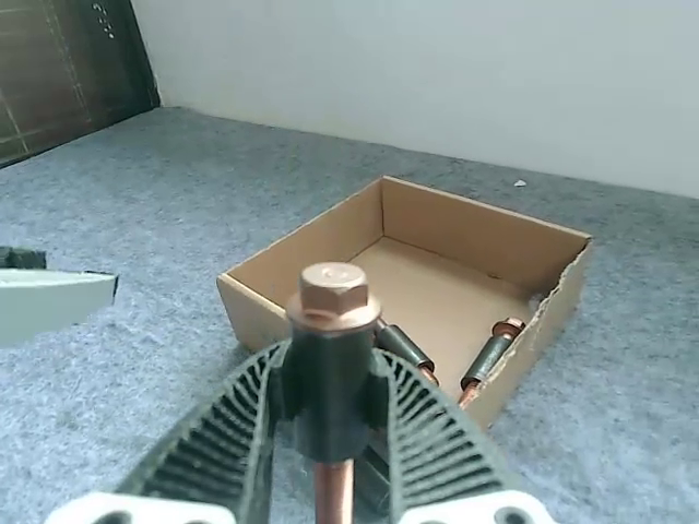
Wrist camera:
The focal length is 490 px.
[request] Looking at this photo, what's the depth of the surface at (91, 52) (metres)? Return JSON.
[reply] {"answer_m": 0.634}
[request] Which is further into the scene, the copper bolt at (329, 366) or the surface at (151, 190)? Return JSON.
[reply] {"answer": "surface at (151, 190)"}
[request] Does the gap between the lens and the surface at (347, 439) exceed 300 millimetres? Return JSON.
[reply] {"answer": false}
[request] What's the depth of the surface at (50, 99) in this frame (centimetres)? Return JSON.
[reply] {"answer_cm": 61.3}
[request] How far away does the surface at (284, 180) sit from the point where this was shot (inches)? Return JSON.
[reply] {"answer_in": 19.4}
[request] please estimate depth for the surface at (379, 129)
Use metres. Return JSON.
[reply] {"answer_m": 0.536}
